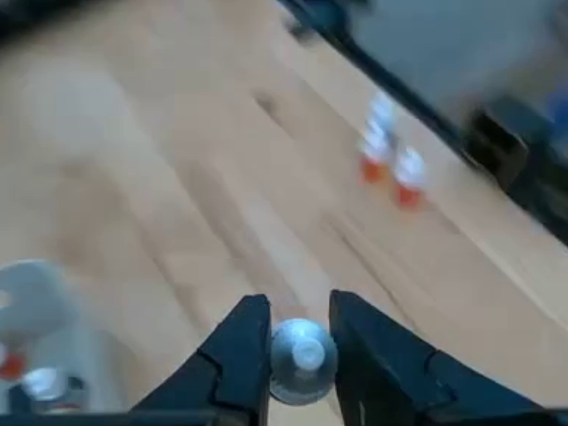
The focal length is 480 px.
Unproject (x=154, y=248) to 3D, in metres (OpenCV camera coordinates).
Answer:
(-0.097, 0.027, 0.354)

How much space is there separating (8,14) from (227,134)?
31.4 centimetres

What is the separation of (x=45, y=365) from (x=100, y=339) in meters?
0.039

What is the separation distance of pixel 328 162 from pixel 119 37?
0.929 feet

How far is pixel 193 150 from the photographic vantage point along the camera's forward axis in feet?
1.323

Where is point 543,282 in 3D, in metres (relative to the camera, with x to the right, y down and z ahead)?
(0.164, 0.044, 0.314)

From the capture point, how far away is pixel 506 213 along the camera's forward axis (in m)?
0.343

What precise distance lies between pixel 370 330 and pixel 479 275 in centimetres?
26.3

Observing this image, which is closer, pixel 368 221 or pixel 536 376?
pixel 536 376

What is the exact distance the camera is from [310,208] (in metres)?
0.360

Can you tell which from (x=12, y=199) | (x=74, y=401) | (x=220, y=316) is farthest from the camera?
(x=12, y=199)

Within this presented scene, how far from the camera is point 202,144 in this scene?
405 mm

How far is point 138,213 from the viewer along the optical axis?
1.226 ft

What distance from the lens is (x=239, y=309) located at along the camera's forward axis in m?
0.094

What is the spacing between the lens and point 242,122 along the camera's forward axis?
41.5 centimetres

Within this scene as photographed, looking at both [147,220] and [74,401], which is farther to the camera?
[147,220]

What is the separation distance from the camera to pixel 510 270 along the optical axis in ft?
1.050
